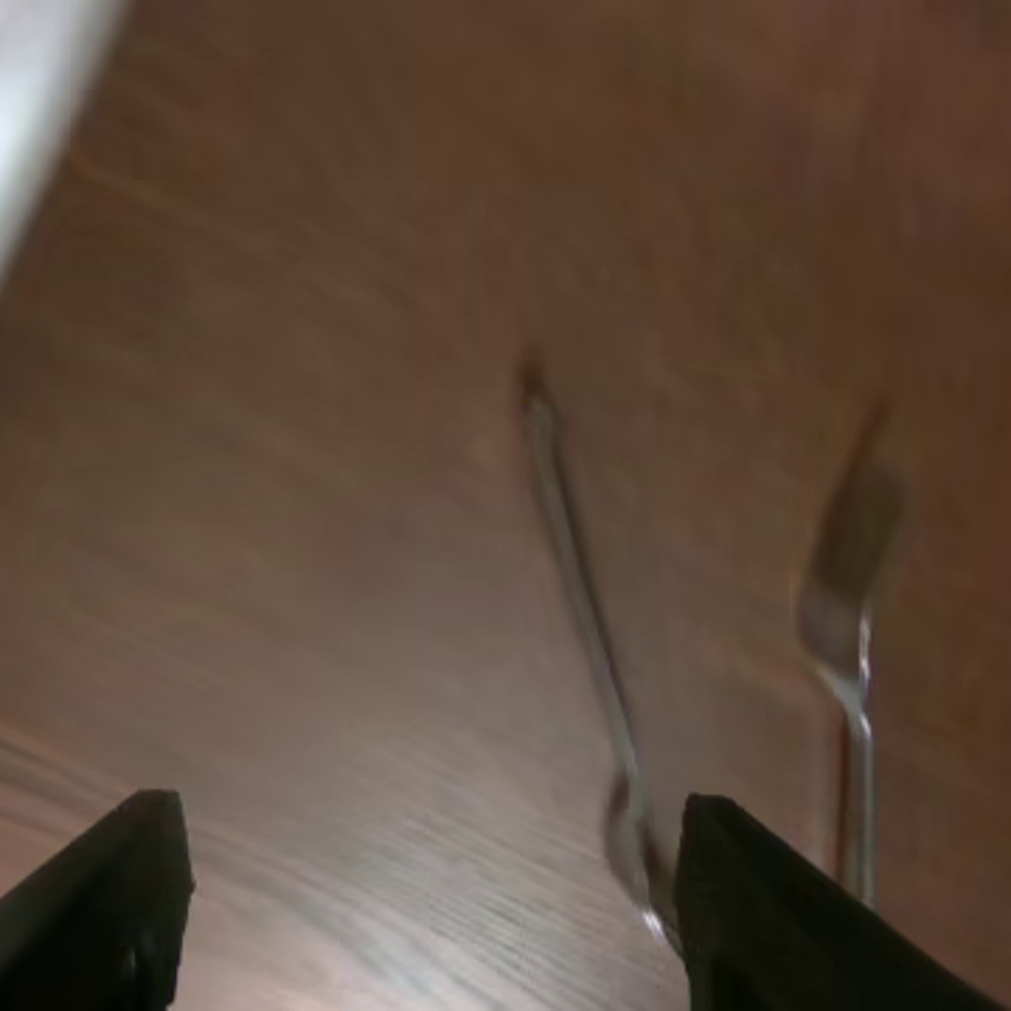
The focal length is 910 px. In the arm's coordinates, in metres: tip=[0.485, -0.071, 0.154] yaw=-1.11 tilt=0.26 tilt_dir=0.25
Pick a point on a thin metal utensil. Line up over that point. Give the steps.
Thin metal utensil: pixel (863, 515)
Going straight down, the gripper lands at: (391, 527)
Gap right in the image ~ 0.134 m
Gap up in the image ~ 0.004 m
Image right, in the arm's axes = (cos(yaw), sin(yaw)) = (cos(-1.11), sin(-1.11)) = (0.445, -0.896)
Image up, in the arm's axes = (-sin(yaw), cos(yaw)) = (0.896, 0.445)
Move = gap right * image right + gap up * image up = 0.134 * (0.445, -0.896) + 0.004 * (0.896, 0.445) = (0.063, -0.118) m
Goal = tip + move = (0.485, -0.071) + (0.063, -0.118) = (0.548, -0.189) m
Length of the move = sqrt(0.063**2 + (-0.118)**2) = 0.134 m
Lined up before moving (within 0.02 m)? 0.134 >= 0.02, so no
